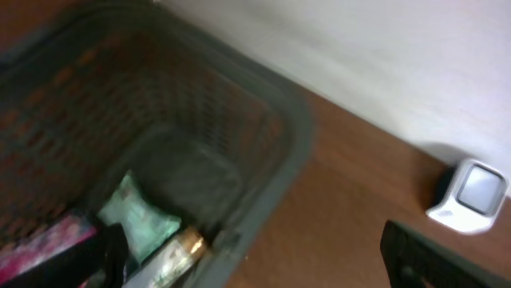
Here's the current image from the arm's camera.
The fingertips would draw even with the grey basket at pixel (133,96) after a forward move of 34 cm.
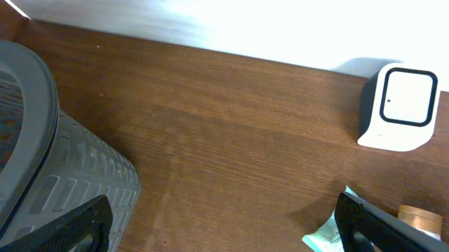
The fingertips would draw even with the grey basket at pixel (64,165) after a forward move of 8 cm.
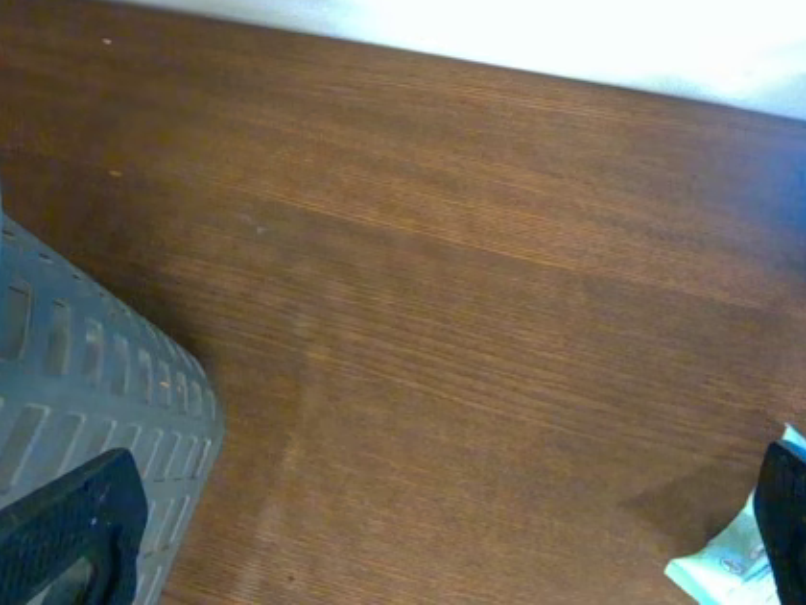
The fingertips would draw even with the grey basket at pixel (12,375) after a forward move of 8 cm.
